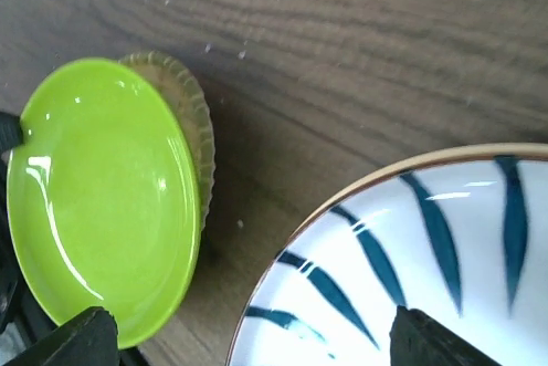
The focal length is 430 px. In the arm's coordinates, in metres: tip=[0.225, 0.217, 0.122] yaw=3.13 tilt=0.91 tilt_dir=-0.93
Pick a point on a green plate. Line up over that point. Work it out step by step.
Green plate: at (103, 206)
Going straight down, the gripper lands at: (394, 314)
Offset right in the picture ≈ -0.152 m
Offset up in the picture ≈ 0.053 m
Picture right, in the arm's axes = (cos(yaw), sin(yaw)) = (cos(3.13), sin(3.13)) = (-1.000, 0.012)
Picture up, in the arm's axes = (-sin(yaw), cos(yaw)) = (-0.012, -1.000)
Move = offset right · picture right + offset up · picture up = -0.152 · (-1.000, 0.012) + 0.053 · (-0.012, -1.000) = (0.151, -0.055) m
Target = tip + move = (0.225, 0.217) + (0.151, -0.055) = (0.376, 0.162) m
Distance to move = √(0.151² + (-0.055)²) = 0.161 m
Lined up before the move (within 0.02 m)? 0.161 ≥ 0.02, so no
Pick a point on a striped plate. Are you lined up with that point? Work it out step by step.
Striped plate: at (482, 238)
Going straight down, the gripper lands at: (394, 314)
Offset right in the picture ≈ 0.033 m
Offset up in the picture ≈ 0.026 m
Picture right, in the arm's axes = (cos(yaw), sin(yaw)) = (cos(3.13), sin(3.13)) = (-1.000, 0.012)
Picture up, in the arm's axes = (-sin(yaw), cos(yaw)) = (-0.012, -1.000)
Move = offset right · picture right + offset up · picture up = 0.033 · (-1.000, 0.012) + 0.026 · (-0.012, -1.000) = (-0.033, -0.026) m
Target = tip + move = (0.225, 0.217) + (-0.033, -0.026) = (0.192, 0.191) m
Distance to move = √((-0.033)² + (-0.026)²) = 0.042 m
Lined up (within 0.02 m)? 0.042 ≥ 0.02, so no
